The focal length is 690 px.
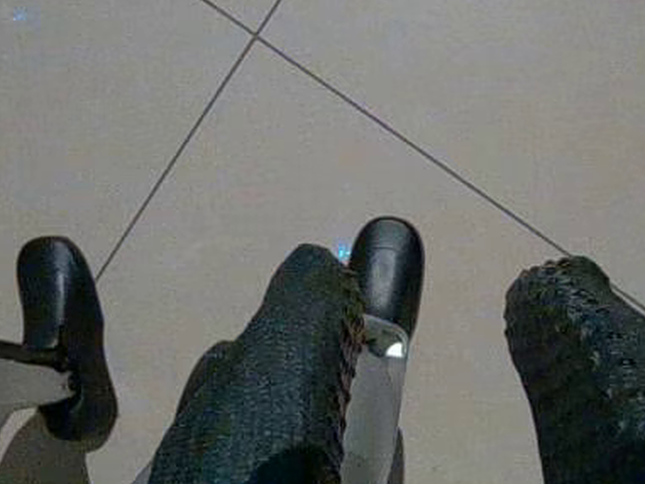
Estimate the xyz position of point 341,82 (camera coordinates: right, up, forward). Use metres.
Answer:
(0.019, 0.151, 0.639)

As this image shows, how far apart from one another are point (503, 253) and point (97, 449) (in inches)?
17.11

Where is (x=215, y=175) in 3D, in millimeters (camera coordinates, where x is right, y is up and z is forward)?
(-100, 64, 662)

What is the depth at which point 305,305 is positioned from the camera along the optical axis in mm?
81

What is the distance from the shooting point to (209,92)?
660 millimetres

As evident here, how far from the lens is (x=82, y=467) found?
0.686 meters

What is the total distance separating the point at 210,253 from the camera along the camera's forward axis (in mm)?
666

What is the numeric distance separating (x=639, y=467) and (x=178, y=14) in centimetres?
66.7

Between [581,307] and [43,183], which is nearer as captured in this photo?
[581,307]

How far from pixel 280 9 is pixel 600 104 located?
31.3 cm

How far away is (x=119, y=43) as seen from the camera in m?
0.671

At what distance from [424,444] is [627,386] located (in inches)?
23.68

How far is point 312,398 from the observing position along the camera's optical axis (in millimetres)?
68

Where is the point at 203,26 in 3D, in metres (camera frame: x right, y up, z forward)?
(-0.111, 0.206, 0.656)

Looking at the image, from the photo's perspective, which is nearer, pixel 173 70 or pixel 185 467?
pixel 185 467

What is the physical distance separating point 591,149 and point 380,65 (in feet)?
0.699

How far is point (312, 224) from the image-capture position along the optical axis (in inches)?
25.63

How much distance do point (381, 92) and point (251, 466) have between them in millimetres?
598

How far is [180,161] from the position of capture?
0.667m

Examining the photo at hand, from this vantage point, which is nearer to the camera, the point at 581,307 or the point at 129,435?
the point at 581,307

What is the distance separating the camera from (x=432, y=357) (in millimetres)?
639
